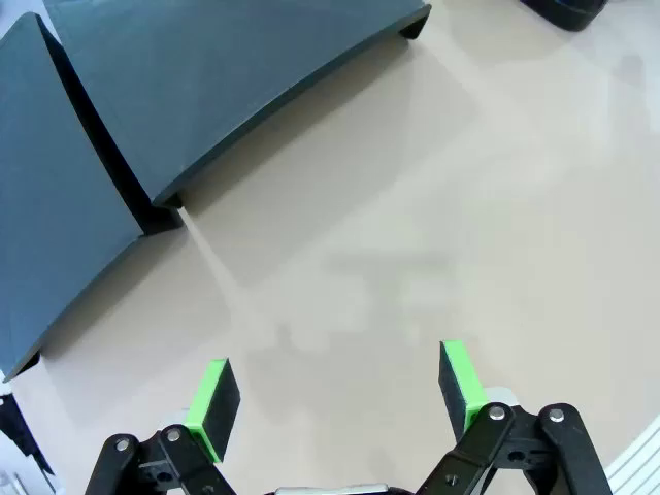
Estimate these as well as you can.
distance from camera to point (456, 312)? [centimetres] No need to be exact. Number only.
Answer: 23
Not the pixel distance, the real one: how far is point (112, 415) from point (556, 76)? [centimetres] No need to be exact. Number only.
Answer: 47
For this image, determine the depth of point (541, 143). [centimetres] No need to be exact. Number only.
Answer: 24
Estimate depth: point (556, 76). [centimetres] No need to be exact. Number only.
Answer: 24
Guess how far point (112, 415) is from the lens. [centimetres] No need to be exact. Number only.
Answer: 27
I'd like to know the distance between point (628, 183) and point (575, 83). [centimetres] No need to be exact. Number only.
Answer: 9
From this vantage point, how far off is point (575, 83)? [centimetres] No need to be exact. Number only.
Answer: 23
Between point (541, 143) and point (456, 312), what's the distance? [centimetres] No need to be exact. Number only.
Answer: 14
